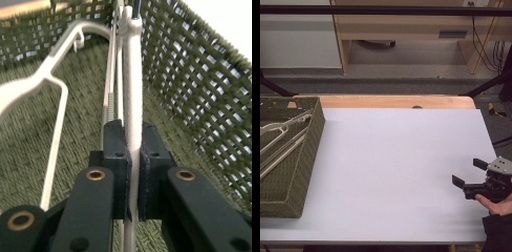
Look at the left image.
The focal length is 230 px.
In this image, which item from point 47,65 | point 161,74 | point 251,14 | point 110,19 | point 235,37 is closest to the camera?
point 47,65

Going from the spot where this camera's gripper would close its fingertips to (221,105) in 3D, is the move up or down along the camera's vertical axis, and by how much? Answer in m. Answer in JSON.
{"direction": "up", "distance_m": 0.025}

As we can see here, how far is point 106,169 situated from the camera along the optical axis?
76 millimetres

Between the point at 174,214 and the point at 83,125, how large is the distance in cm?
19.4

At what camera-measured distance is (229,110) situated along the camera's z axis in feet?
0.678

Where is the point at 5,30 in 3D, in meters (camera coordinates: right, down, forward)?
(-0.135, -0.107, 0.240)

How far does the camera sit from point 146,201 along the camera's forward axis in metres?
0.083

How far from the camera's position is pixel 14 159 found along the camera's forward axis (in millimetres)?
219

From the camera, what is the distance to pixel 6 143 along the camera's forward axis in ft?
0.739

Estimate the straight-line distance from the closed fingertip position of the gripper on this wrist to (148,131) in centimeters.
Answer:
1.7

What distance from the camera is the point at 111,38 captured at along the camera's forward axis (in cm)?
28.6

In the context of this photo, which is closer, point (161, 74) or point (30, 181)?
point (30, 181)

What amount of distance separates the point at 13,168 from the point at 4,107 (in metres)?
0.081

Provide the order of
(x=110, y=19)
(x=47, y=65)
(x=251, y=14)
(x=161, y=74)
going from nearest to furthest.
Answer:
(x=47, y=65) → (x=161, y=74) → (x=110, y=19) → (x=251, y=14)

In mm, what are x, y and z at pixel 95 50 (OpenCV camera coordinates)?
(-44, -105, 314)

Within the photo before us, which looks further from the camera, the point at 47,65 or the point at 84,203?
the point at 47,65

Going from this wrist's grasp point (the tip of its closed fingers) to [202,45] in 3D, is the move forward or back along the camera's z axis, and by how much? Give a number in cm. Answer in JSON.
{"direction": "forward", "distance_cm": 9.0}

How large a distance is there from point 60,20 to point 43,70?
0.338 feet

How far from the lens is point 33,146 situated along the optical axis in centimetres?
22.9

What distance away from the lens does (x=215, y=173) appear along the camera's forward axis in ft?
0.826

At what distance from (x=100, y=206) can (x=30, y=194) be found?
174mm

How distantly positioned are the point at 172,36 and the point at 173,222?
7.78 inches

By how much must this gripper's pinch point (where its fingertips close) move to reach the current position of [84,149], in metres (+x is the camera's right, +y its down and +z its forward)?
(-0.044, 0.019, 0.126)

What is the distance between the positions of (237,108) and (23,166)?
20.2 centimetres

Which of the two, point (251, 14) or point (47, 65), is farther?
point (251, 14)

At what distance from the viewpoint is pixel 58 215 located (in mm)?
66

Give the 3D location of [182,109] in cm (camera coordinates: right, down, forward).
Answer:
(6.2, -1.8, 26.2)
